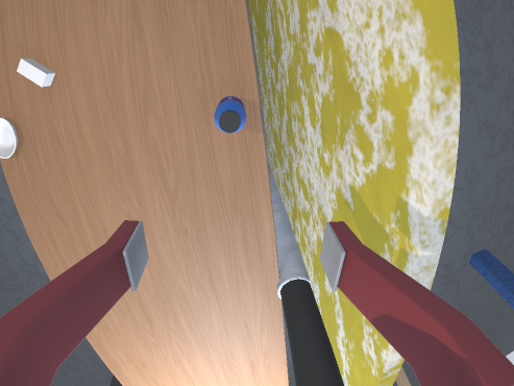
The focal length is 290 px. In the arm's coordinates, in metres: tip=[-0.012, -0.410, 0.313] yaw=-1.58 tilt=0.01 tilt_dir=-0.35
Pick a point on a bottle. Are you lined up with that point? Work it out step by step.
Bottle: pixel (229, 117)
Spot straight below the gripper: (234, 123)
Gap right in the image ≈ -0.006 m
Gap up in the image ≈ 0.008 m
Image right, in the arm's axes = (cos(yaw), sin(yaw)) = (cos(-1.58), sin(-1.58)) = (-0.009, -1.000)
Image up, in the arm's axes = (-sin(yaw), cos(yaw)) = (1.000, -0.009)
Move = gap right × image right + gap up × image up = -0.006 × (-0.009, -1.000) + 0.008 × (1.000, -0.009) = (0.008, 0.006) m
New position = tip + move = (-0.012, -0.410) + (0.008, 0.006) = (-0.004, -0.404) m
Length of the move = √(0.008² + 0.006²) = 0.010 m
Lined up (within 0.02 m)? 0.010 < 0.02, so yes
